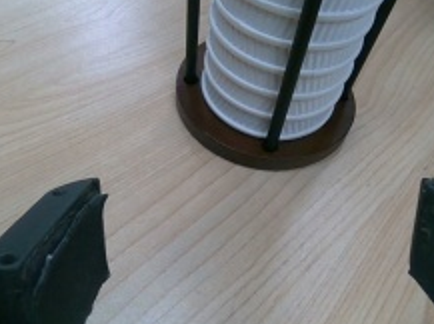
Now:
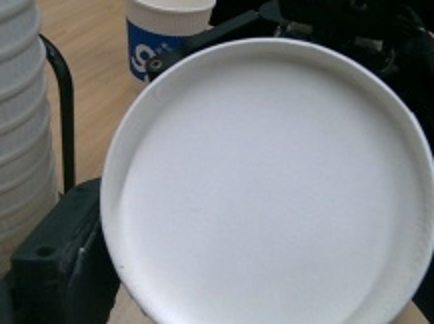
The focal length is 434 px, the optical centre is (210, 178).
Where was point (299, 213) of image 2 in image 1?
out of view
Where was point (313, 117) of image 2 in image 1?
out of view
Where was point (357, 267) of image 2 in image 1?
out of view
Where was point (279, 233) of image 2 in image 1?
out of view
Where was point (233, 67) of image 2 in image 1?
out of view
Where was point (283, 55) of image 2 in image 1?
out of view
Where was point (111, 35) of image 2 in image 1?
out of view
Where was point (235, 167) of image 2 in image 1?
out of view
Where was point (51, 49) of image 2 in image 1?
out of view
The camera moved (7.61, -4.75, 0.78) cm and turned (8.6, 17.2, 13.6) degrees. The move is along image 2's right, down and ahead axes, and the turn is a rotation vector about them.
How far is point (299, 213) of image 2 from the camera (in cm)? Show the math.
Match in image 1: out of view, so can't triangulate
Estimated depth ≈ 7.7 cm
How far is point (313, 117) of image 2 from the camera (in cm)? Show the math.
Match in image 1: out of view, so can't triangulate
Estimated depth ≈ 7.9 cm
